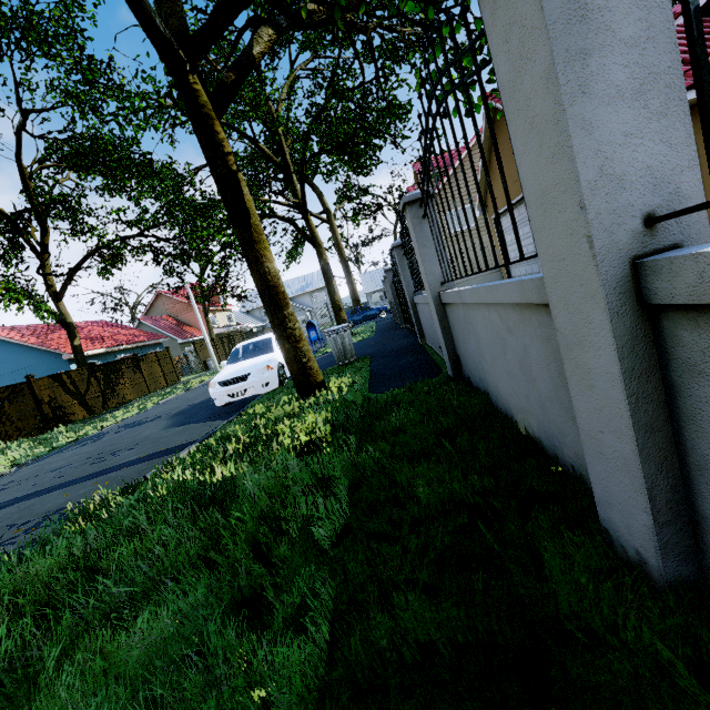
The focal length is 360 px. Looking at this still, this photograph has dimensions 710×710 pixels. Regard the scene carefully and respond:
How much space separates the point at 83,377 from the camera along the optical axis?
1781 centimetres

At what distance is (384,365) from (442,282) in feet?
9.40

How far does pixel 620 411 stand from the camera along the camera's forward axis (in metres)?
1.25

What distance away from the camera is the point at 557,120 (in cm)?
113

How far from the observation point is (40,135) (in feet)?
45.6

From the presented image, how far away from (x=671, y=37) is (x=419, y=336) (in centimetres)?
753

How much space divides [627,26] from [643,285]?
0.76m

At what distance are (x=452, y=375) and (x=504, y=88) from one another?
3943mm

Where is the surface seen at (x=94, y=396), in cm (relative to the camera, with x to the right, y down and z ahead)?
(-1332, 213, 1817)

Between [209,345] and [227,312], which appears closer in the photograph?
[209,345]

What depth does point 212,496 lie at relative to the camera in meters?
3.07

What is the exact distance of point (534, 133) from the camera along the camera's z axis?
128cm

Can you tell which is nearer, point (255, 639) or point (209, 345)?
point (255, 639)

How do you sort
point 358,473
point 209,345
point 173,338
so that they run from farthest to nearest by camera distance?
1. point 173,338
2. point 209,345
3. point 358,473

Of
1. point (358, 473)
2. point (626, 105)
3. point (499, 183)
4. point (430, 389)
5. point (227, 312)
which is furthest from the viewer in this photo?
point (227, 312)

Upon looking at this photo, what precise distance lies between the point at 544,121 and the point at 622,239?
0.48m

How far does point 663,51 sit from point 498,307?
1656 millimetres

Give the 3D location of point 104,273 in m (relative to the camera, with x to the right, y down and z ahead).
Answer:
(-15.75, -5.13, 22.34)

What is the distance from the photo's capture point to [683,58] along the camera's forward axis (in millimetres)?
8047

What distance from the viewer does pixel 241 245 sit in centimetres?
562

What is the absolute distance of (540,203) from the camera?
137cm

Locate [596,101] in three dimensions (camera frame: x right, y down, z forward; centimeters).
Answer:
(73, -77, 108)

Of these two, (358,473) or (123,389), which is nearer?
(358,473)
